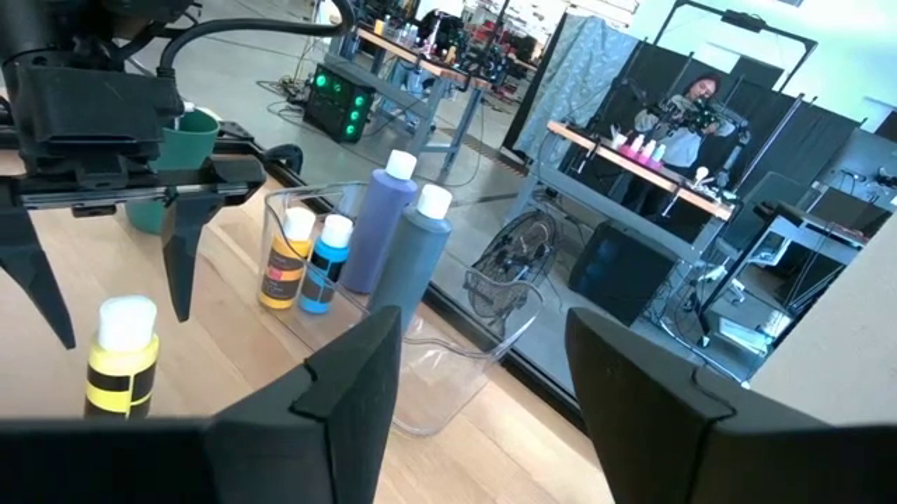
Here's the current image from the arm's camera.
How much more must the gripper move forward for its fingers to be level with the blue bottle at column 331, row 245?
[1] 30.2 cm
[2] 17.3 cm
[1] 30.2 cm
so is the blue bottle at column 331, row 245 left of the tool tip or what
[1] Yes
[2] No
[1] Yes
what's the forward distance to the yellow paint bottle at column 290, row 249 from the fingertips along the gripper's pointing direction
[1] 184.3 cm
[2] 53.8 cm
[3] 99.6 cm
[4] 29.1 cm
[4] 29.1 cm
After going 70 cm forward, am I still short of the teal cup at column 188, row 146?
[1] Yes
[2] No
[2] No
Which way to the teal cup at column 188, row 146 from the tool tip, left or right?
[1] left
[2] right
[1] left
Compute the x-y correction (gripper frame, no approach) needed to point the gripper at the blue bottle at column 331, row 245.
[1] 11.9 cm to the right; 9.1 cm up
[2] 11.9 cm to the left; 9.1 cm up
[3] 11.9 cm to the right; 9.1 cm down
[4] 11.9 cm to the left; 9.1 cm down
[4] 11.9 cm to the left; 9.1 cm down
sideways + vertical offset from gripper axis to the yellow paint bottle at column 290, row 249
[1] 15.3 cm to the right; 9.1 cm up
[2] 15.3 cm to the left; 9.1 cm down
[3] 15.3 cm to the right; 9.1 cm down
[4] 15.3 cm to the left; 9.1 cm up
[2] 15.3 cm to the left; 9.1 cm down
